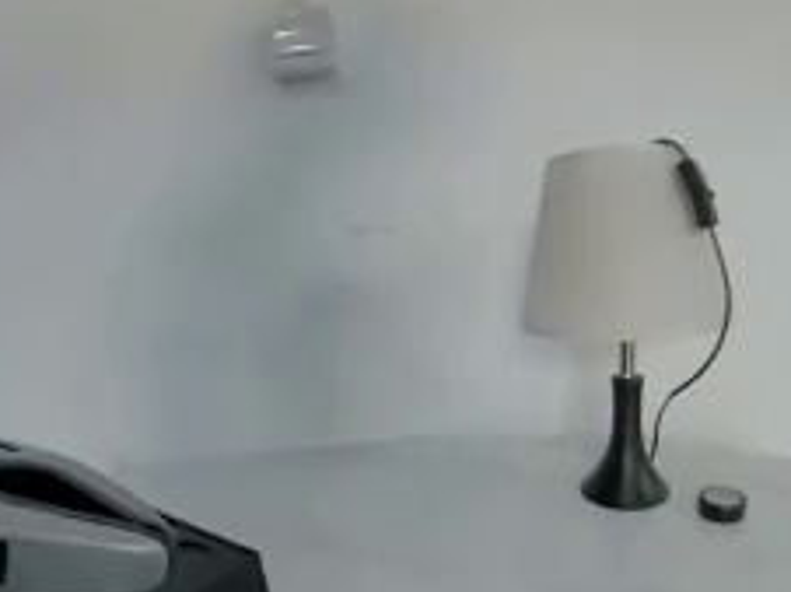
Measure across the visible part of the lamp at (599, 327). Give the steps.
Real size: about 16.8 cm
Opposite edges: (526, 327), (715, 327)
Apparent size = 715 - 526 = 189 px
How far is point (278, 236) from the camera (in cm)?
72.7
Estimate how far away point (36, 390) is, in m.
0.76
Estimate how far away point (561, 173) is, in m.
0.46
